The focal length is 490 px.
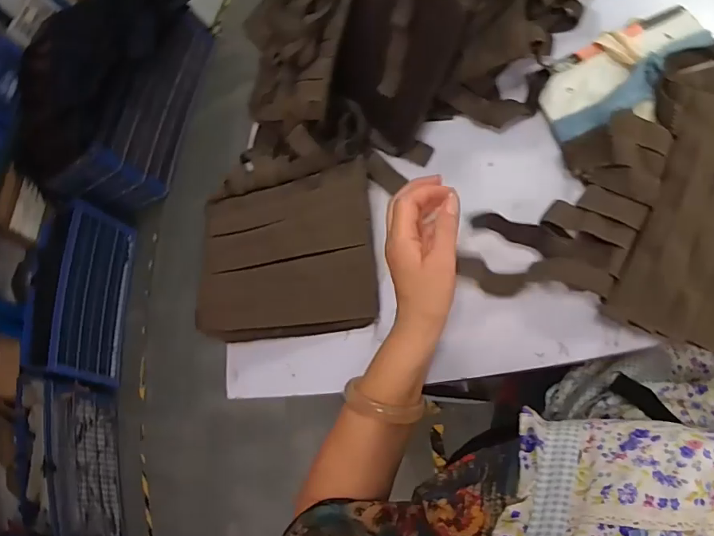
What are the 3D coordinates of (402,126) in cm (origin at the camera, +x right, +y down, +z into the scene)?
(4.6, -15.4, 52.1)

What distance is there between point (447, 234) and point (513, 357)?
12.9 centimetres

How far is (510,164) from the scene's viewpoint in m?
0.472

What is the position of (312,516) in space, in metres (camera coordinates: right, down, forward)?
(-0.049, 0.191, 0.353)

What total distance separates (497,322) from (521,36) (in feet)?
0.911

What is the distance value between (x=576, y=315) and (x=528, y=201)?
132mm

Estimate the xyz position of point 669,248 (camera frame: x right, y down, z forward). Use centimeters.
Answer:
(24.6, -1.3, 33.2)

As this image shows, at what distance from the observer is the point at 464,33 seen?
43.4 cm

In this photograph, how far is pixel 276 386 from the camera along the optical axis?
562 millimetres

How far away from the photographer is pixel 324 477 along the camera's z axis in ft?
1.307

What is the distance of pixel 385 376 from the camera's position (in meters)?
0.400

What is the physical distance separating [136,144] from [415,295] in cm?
226.4

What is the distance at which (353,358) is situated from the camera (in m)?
0.513

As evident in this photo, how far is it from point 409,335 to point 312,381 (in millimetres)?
189

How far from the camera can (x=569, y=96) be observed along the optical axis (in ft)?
1.441

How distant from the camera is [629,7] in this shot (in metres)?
0.431

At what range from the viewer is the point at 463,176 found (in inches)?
19.64
